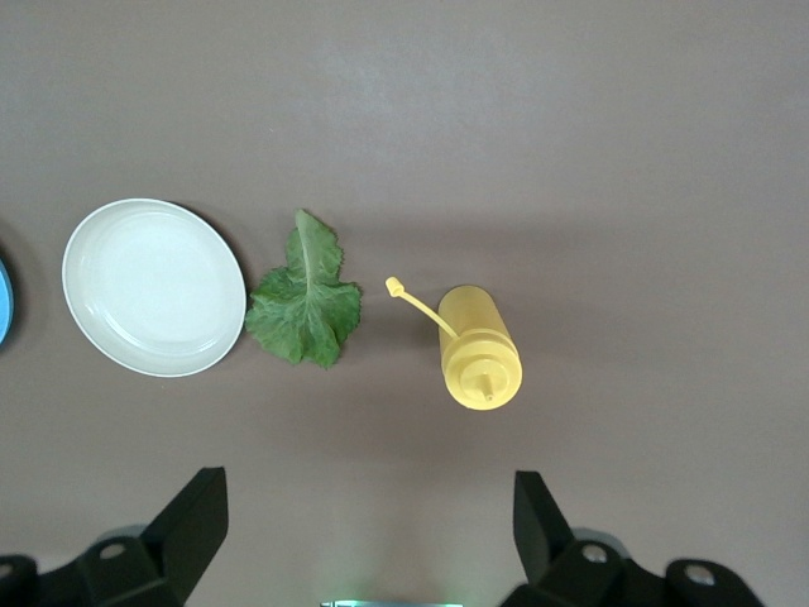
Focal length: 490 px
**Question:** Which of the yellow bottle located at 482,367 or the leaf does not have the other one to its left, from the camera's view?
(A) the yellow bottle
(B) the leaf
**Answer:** B

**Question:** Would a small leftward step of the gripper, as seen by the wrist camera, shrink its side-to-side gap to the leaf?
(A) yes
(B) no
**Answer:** A

